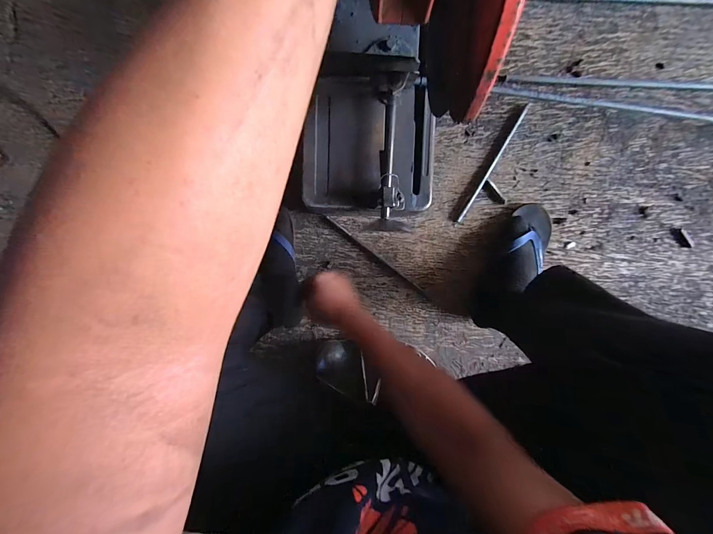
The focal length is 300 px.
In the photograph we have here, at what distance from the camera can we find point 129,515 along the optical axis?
9.6cm

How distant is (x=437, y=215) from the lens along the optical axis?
0.648 meters

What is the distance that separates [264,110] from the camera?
115 mm

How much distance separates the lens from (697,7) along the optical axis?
59.8 cm

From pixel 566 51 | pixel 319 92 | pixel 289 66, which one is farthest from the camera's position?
pixel 566 51

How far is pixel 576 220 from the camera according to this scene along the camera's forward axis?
643mm

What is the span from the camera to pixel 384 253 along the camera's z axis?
0.656 m

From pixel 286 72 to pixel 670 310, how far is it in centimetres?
91.1

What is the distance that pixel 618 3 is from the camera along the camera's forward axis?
1.977 ft

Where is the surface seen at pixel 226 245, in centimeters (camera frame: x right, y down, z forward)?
(-5.0, -0.9, 11.6)

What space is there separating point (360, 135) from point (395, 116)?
74 mm

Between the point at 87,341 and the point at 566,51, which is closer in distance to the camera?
the point at 87,341

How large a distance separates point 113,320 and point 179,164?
5.4cm

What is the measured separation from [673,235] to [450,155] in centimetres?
50.7

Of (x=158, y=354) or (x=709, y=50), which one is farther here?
(x=709, y=50)

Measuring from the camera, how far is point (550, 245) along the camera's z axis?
648mm

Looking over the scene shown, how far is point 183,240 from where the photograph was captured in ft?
0.332

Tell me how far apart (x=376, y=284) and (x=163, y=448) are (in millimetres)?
570

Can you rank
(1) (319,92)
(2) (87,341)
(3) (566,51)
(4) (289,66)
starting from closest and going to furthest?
(2) (87,341)
(4) (289,66)
(1) (319,92)
(3) (566,51)

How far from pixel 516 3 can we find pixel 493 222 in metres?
0.467

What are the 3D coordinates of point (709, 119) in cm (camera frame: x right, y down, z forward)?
(69.4, -29.1, 59.0)

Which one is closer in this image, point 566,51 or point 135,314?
point 135,314

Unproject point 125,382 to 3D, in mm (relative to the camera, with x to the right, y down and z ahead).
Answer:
(-78, 39, 101)
